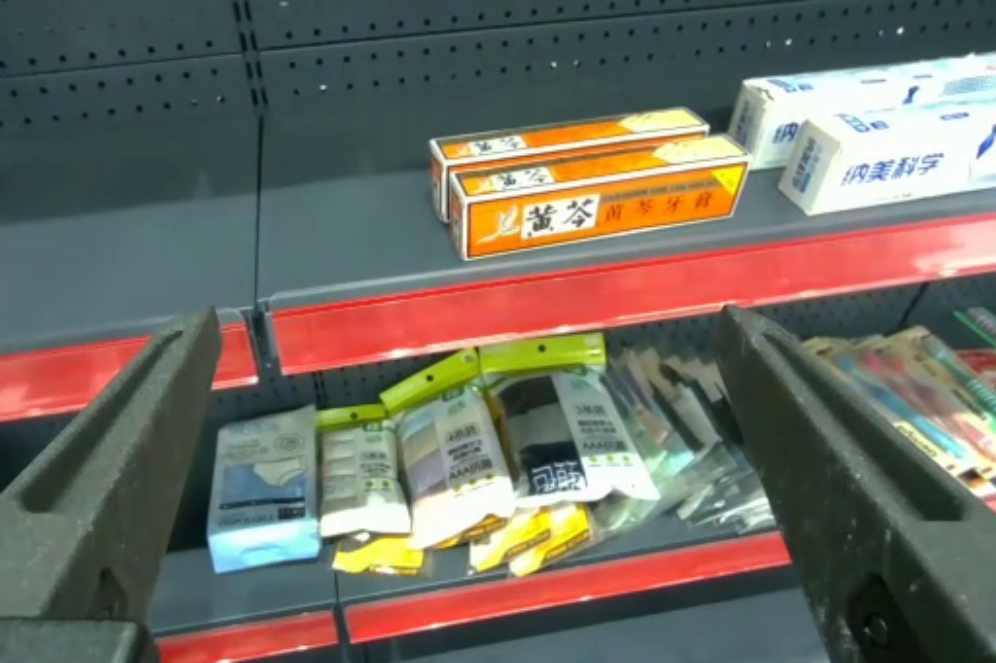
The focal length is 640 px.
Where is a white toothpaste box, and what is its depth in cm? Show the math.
Pixel: (950, 146)
Opposite edges: (905, 110), (915, 197)
Span in the image = √((915 - 905)² + (197 - 110)²) = 88 px
Physical span ≈ 5.8 cm
Distance from the camera = focal length · physical span / span in the image = 640 · 5.8 / 88 = 42.2 cm
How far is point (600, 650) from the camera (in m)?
0.927
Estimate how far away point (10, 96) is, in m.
0.548
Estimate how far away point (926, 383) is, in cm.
79.3
